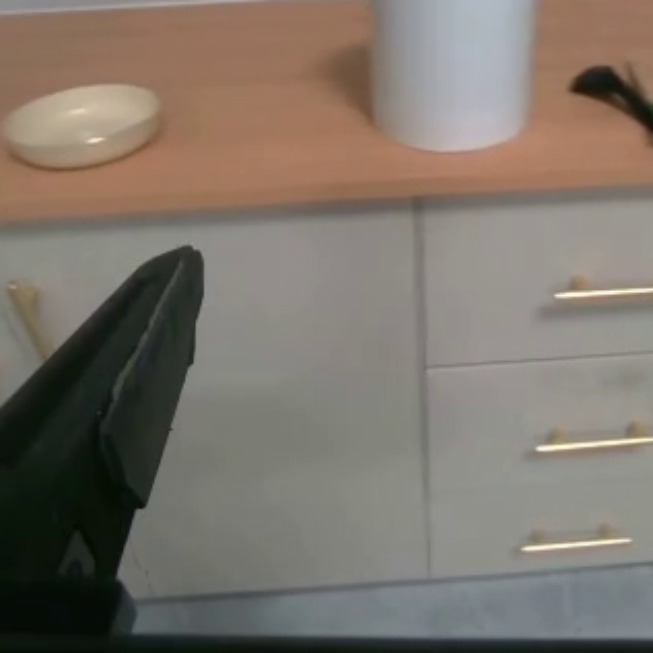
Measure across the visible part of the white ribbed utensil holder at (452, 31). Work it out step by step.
Physical size ≈ 12.2 cm
Edges: (375, 31), (532, 31)
Apparent size = 532 - 375 = 157 px
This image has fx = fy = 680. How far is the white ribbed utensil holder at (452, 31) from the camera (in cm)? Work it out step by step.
Distance = focal length × physical size / apparent size = 680 × 12.2 / 157 = 52.8 cm
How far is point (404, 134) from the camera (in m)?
0.56
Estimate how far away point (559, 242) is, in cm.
58.2
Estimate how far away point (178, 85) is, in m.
0.70
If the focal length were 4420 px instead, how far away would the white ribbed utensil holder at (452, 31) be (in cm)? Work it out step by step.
Distance = focal length × physical size / apparent size = 4420 × 12.2 / 157 = 343.5 cm
